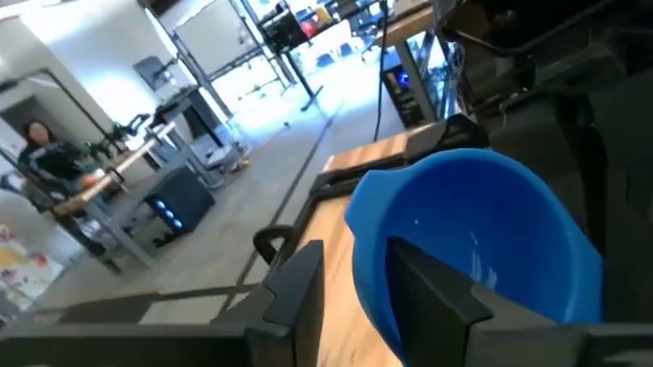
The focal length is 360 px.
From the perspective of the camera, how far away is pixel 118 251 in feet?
8.672

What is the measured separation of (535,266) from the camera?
115mm

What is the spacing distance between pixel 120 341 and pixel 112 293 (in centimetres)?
291.3

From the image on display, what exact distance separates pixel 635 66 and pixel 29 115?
3.892 meters

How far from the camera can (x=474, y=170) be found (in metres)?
0.112

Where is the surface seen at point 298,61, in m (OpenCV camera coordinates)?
(-0.274, -1.205, 3.551)

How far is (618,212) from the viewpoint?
4.77 inches

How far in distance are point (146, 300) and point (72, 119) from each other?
200.1 cm

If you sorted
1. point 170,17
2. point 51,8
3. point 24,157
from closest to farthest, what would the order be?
1. point 24,157
2. point 51,8
3. point 170,17

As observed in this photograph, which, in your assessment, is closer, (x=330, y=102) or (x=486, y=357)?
(x=486, y=357)

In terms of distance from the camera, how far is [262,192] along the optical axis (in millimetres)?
2577

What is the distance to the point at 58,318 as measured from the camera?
254.5cm

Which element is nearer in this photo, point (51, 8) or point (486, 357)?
point (486, 357)

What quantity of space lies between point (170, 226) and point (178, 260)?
0.328 metres

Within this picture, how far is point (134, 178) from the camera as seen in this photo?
2.695m

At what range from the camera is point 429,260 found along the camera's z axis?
8.7 cm

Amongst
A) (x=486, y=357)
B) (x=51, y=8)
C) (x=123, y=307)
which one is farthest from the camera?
(x=51, y=8)

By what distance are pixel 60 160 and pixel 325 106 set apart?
88.42 inches

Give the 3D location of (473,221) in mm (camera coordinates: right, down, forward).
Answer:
(50, 13, 121)

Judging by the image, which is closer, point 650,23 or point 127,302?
point 650,23

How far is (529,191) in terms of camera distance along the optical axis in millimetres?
112

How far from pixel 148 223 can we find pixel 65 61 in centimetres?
166.7

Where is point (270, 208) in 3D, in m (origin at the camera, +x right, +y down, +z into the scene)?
(-0.364, 0.161, 2.299)
